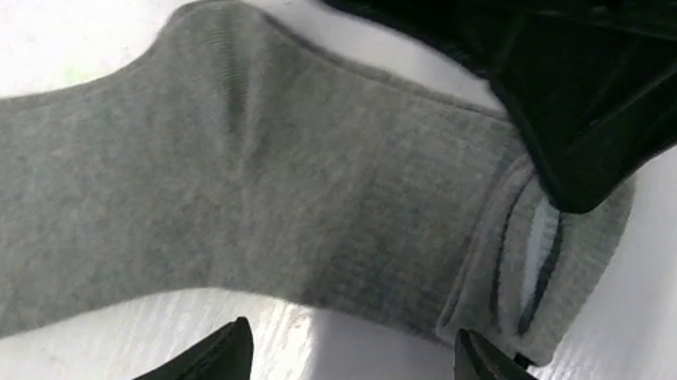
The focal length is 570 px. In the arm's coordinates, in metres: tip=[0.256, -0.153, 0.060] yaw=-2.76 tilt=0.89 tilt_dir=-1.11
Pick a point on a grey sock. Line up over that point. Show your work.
Grey sock: pixel (249, 161)
Where the gripper would land: (372, 323)
Offset right in the image ≈ -0.042 m
Offset up in the image ≈ 0.054 m
Image right, in the arm's axes = (cos(yaw), sin(yaw)) = (cos(-2.76), sin(-2.76)) = (-0.928, -0.372)
Image up, in the arm's axes = (-sin(yaw), cos(yaw)) = (0.372, -0.928)
Move = offset right × image right + offset up × image up = -0.042 × (-0.928, -0.372) + 0.054 × (0.372, -0.928) = (0.059, -0.034) m
Goal = tip + move = (0.256, -0.153) + (0.059, -0.034) = (0.315, -0.187) m
Distance to move = √(0.059² + (-0.034)²) = 0.068 m
Lined up already (within 0.02 m)? 0.068 ≥ 0.02, so no
